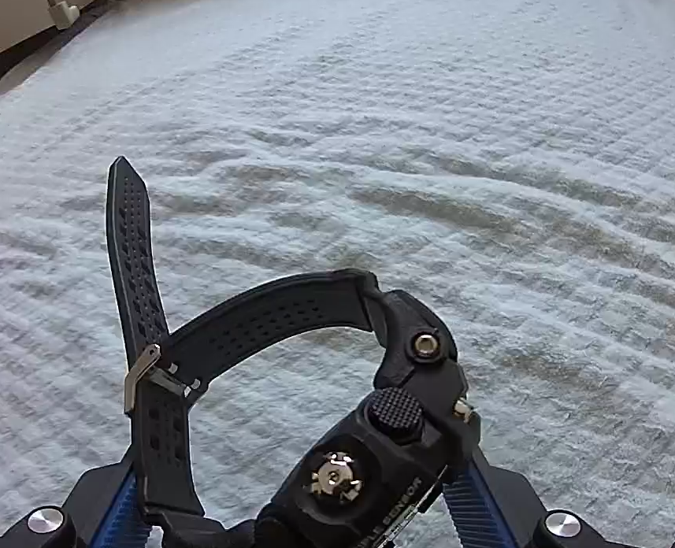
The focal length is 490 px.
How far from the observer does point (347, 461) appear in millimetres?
83

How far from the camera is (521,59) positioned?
0.44 metres

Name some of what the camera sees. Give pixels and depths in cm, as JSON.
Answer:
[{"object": "chunky black wristwatch", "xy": [341, 485], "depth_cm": 8.1}]

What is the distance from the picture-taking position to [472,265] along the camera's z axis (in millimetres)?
261

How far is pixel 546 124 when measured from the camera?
35.2 centimetres

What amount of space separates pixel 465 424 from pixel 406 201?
0.23 m

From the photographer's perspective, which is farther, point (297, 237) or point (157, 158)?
point (157, 158)

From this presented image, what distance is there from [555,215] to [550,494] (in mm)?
172

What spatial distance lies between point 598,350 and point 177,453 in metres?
0.20

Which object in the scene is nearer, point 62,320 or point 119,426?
point 119,426

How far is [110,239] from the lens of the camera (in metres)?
0.12

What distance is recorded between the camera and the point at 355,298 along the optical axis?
11.0 centimetres

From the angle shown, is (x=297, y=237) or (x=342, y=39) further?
(x=342, y=39)

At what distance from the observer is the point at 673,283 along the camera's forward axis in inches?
9.11

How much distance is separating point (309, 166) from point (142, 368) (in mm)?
260

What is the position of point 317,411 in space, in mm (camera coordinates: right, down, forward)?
(-9, 63, 215)

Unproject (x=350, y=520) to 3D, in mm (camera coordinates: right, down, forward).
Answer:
(3, 44, 80)

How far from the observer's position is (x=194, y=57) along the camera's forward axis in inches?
22.68
